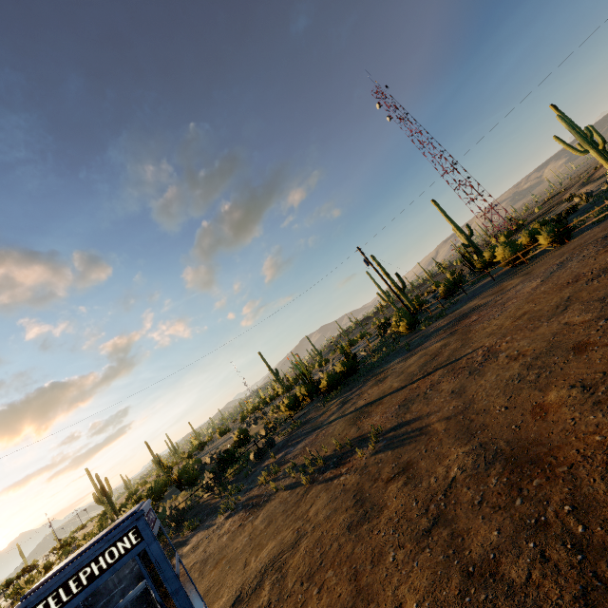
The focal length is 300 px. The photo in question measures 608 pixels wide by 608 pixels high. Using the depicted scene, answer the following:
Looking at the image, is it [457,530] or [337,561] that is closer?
[457,530]

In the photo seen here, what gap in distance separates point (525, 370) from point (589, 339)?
49.6 inches

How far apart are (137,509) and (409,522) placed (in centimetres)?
393

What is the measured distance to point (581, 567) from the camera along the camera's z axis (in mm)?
2734

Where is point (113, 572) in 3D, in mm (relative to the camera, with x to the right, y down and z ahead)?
(-1679, 2366, 2680)

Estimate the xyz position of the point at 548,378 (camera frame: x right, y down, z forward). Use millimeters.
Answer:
(4671, 1424, 5805)

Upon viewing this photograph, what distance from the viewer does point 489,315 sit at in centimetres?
1308

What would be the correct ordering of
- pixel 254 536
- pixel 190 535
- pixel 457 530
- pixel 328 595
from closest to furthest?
pixel 457 530 < pixel 328 595 < pixel 254 536 < pixel 190 535

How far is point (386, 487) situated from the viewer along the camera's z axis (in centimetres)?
613

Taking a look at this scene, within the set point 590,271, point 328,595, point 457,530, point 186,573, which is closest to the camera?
point 186,573

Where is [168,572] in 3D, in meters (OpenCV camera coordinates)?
(-1.25, 2.48, 2.80)

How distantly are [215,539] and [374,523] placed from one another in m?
7.50

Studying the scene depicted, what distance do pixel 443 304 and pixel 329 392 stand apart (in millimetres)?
14452

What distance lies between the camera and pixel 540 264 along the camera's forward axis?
55.4 ft

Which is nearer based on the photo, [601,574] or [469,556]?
[601,574]

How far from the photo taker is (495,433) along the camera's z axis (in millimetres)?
5395

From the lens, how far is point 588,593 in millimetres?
2543

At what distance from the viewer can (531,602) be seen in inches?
108

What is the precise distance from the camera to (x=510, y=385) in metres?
6.46

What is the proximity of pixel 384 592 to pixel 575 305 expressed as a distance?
809 cm

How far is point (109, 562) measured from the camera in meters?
2.70

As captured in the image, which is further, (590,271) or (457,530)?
(590,271)

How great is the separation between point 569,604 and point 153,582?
360 centimetres
